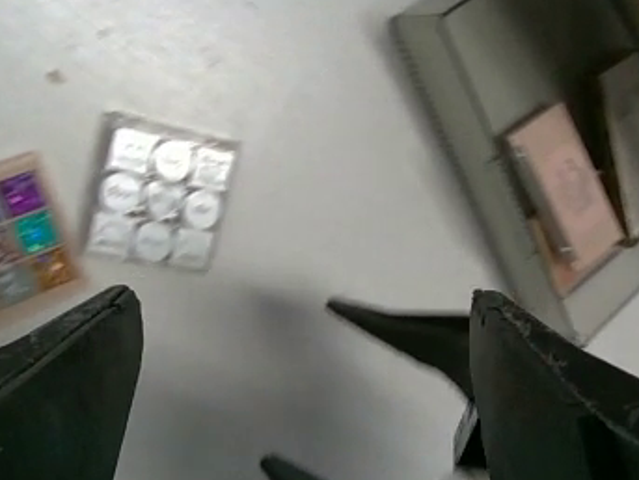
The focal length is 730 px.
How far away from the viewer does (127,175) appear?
0.356 metres

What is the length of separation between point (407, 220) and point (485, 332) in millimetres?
315

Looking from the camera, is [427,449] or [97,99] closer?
[97,99]

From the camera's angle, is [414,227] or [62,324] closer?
[62,324]

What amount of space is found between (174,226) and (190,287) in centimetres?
3.5

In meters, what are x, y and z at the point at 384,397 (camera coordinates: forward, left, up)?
(0.465, -0.041, -0.100)

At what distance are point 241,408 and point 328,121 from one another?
0.169 m

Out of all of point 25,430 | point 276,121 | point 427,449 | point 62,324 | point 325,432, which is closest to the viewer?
point 25,430

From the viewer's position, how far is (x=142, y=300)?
0.376m

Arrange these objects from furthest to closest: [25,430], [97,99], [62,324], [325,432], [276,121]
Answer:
[325,432]
[276,121]
[97,99]
[62,324]
[25,430]

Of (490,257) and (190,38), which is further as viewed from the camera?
(490,257)

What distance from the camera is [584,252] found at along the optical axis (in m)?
0.484

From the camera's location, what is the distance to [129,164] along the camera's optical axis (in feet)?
1.169

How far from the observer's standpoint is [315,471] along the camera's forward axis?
0.452m

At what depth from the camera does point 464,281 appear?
47.7cm

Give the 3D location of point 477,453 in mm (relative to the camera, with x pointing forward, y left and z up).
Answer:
(295, -64, -86)

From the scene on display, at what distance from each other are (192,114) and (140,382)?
0.142 meters

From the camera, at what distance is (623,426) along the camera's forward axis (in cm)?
7.8

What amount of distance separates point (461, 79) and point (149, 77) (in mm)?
160

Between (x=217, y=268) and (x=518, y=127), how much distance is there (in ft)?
0.697

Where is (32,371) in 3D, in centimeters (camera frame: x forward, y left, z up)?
(9.9, 3.8, -1.8)

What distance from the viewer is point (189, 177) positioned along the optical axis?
1.221 feet

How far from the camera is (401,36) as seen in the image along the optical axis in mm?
410
